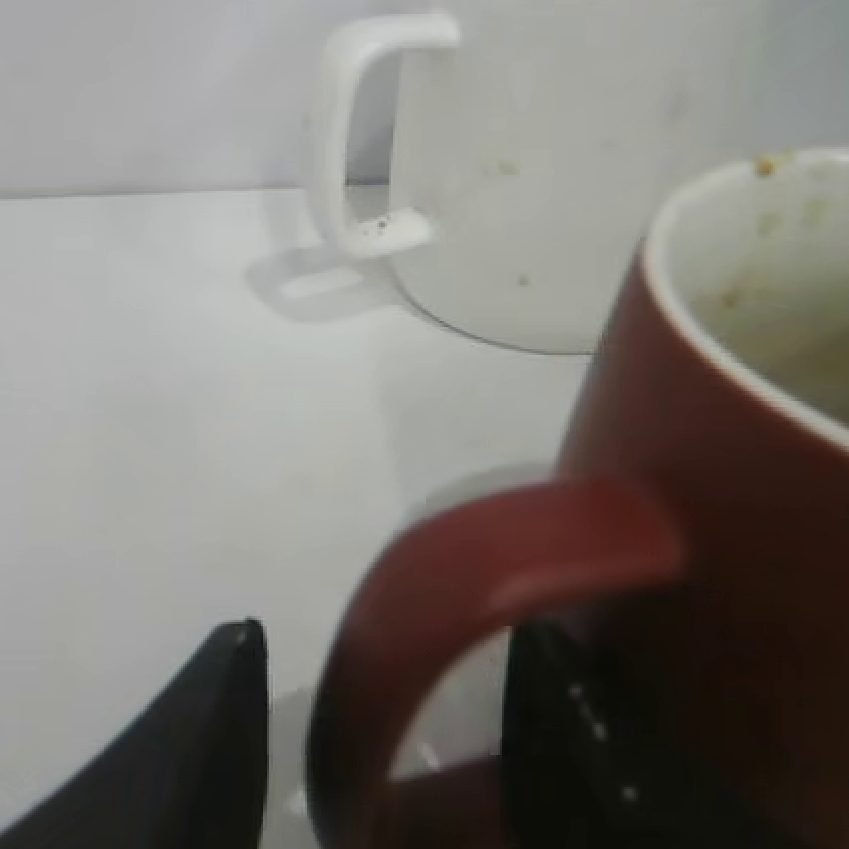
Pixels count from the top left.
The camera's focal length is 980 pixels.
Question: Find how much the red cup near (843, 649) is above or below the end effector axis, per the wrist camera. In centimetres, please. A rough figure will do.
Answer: up by 3 cm

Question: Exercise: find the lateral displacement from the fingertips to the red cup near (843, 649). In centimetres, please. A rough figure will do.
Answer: right by 4 cm

